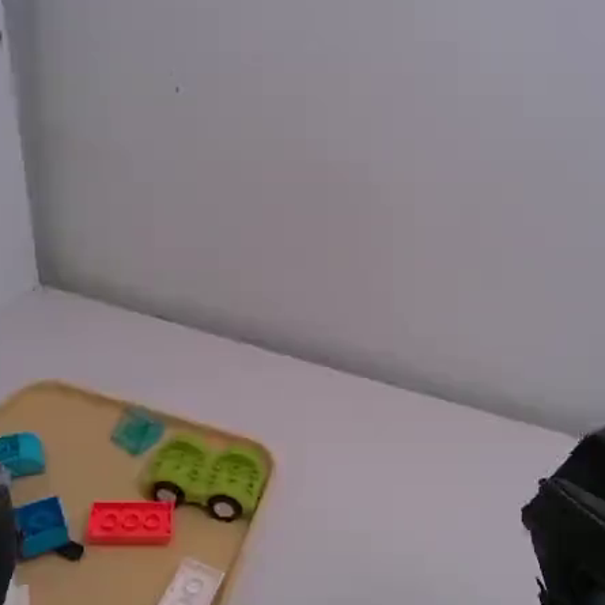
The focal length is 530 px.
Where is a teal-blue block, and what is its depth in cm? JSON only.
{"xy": [19, 452], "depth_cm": 44.4}
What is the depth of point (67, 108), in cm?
61.4
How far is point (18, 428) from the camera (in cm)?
49.2
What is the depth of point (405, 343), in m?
0.62
